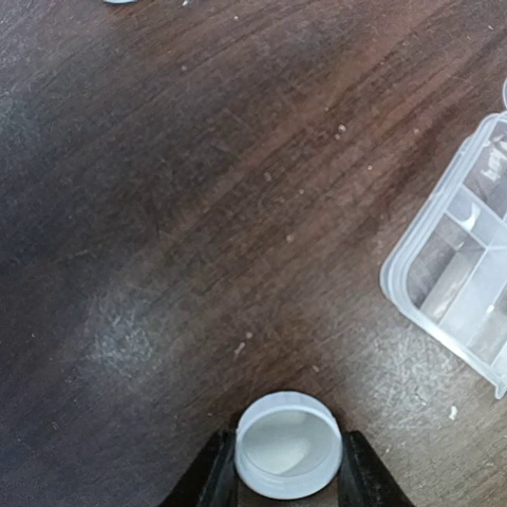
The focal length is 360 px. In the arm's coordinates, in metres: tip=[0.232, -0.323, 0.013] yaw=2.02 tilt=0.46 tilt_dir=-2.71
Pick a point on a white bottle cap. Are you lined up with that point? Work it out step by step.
White bottle cap: pixel (289, 440)
Going straight down, the gripper lands at: (288, 448)
Gap right in the image ≈ 0.001 m
Gap up in the image ≈ 0.004 m
Image right, in the arm's axes = (cos(yaw), sin(yaw)) = (cos(2.02), sin(2.02)) = (-0.434, 0.901)
Image up, in the arm's axes = (-sin(yaw), cos(yaw)) = (-0.901, -0.434)
Move = gap right · image right + gap up · image up = 0.001 · (-0.434, 0.901) + 0.004 · (-0.901, -0.434) = (-0.004, -0.001) m
Target = tip + move = (0.232, -0.323) + (-0.004, -0.001) = (0.228, -0.324) m
Length of the move = √((-0.004)² + (-0.001)²) = 0.004 m
Lined up (within 0.02 m)? 0.004 < 0.02, so yes
